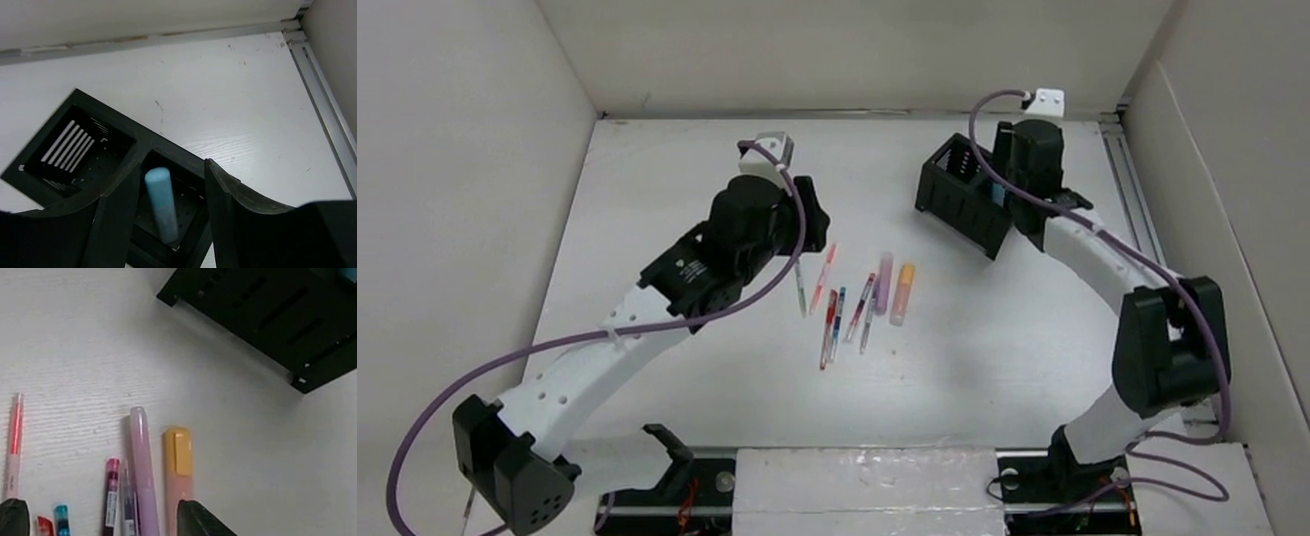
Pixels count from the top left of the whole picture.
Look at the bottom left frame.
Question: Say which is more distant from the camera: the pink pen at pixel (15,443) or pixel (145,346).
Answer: Looks like pixel (145,346).

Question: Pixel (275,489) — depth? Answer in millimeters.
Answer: Looks like 479 millimeters.

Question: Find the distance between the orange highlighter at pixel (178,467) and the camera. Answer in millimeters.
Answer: 426 millimeters, roughly.

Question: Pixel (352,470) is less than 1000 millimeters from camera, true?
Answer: Yes

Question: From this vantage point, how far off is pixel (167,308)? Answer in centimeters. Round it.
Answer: Approximately 49 centimeters.

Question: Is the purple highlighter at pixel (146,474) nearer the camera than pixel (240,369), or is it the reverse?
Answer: The purple highlighter at pixel (146,474).

